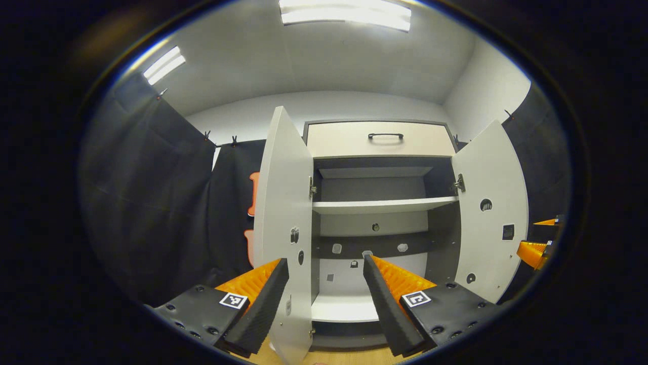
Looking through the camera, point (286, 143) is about 28.5 centimetres away.
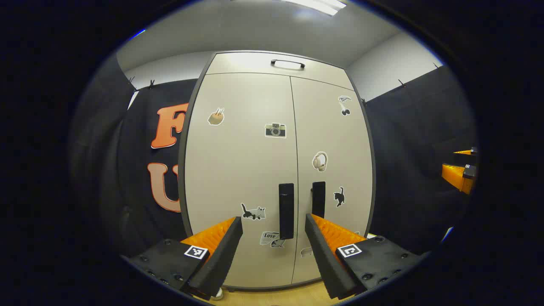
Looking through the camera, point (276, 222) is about 26.1 centimetres away.
